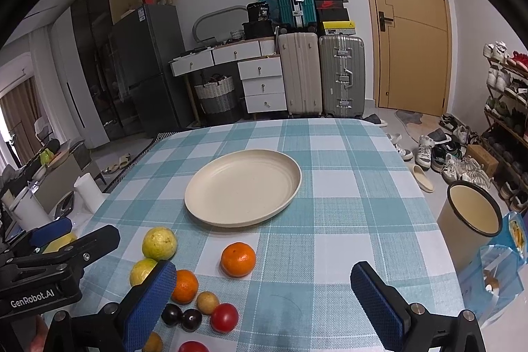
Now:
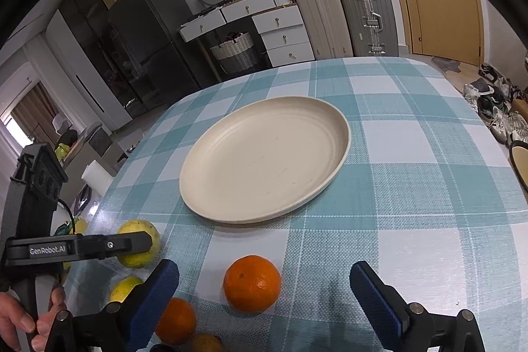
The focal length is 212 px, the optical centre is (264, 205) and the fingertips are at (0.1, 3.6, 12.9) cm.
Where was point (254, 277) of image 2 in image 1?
[242, 252]
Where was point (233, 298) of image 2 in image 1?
[228, 265]
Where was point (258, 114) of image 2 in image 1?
[241, 160]
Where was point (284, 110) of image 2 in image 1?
[260, 159]
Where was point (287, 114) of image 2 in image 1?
[262, 162]
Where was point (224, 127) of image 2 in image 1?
[215, 166]
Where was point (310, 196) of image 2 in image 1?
[273, 213]
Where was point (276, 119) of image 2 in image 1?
[253, 165]
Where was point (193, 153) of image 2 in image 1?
[193, 181]
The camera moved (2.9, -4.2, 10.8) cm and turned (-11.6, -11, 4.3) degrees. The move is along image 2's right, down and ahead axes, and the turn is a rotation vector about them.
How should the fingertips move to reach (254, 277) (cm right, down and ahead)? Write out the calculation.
In image 1: (242, 252)
Lens distortion: small
Without the rotation = (242, 252) rotated by (11.6, 11, -4.3) degrees = (285, 208)
Parallax in y = 208 - 277 = -69 px
Pixels from centre = 208 - 205 = 3 px
Depth = (focal length * move down - pixels from centre * move ahead) / parallax = (212 * (-4.2) - 3 * 10.8) / (-69) = (-890.4 - 32.4) / (-69) = -922.8 / (-69) = 13.4 cm
Right of the camera ~ -0.6 cm
Down from the camera ~ 4.7 cm
Offset = (right, down, depth) - fingertips = (-0.6, 4.7, 13.4) - (0.1, 3.6, 12.9) = (-0.7, 1.1, 0.5) cm
Between the fingers? maybe
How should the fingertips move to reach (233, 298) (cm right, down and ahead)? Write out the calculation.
In image 1: (228, 265)
Lens distortion: small
Without the rotation = (228, 265) rotated by (11.6, 11, -4.3) degrees = (272, 221)
Parallax in y = 221 - 298 = -77 px
Pixels from centre = 221 - 205 = 16 px
Depth = (focal length * move down - pixels from centre * move ahead) / parallax = (212 * (-4.2) - 16 * 10.8) / (-77) = (-890.4 - 172.8) / (-77) = -1063.2 / (-77) = 13.8 cm
Right of the camera ~ -2.1 cm
Down from the camera ~ 6.5 cm
Offset = (right, down, depth) - fingertips = (-2.1, 6.5, 13.8) - (0.1, 3.6, 12.9) = (-2.2, 2.9, 0.9) cm
Between the fingers? no
